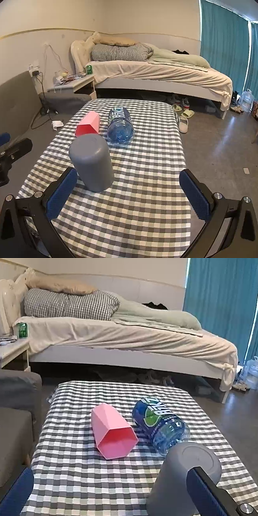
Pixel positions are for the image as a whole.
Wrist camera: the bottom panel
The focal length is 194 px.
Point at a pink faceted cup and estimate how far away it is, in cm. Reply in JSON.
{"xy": [112, 431], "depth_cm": 29.2}
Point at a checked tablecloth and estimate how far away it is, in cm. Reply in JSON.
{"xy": [92, 512], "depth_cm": 22.9}
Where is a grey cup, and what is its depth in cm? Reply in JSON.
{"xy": [179, 484], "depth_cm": 17.7}
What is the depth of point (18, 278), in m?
1.385
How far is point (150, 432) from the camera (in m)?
0.327
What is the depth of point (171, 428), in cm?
30.9
